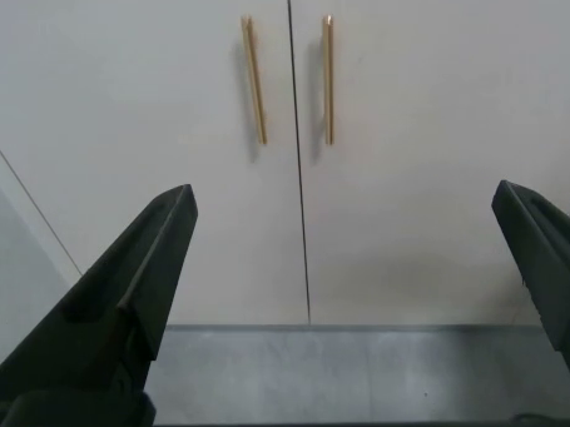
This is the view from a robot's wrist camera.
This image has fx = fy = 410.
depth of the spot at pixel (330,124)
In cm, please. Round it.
Approx. 49 cm
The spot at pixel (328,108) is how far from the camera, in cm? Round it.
Approx. 48 cm
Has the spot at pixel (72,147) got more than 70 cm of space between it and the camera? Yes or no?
No
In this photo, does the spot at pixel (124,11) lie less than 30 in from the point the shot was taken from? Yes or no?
Yes
